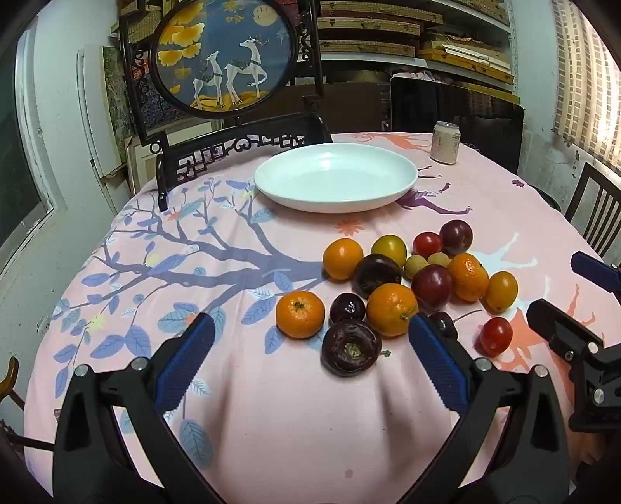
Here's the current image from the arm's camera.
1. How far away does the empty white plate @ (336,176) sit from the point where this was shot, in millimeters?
392 mm
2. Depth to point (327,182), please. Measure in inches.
14.7 in
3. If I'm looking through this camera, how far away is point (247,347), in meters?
0.173 m
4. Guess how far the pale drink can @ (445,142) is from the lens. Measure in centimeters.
42.0 cm
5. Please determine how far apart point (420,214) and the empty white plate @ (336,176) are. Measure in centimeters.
15.8 cm
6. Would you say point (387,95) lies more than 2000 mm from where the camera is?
No
